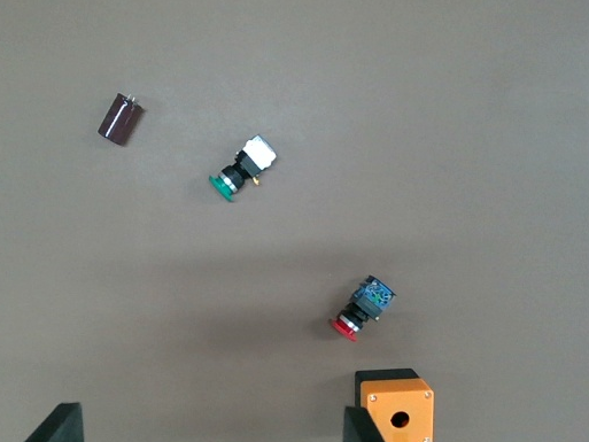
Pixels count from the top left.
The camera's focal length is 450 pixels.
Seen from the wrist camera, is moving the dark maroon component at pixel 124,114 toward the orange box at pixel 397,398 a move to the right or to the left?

right

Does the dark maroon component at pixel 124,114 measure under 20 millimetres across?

no

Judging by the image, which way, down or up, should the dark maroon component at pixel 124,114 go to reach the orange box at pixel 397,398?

down

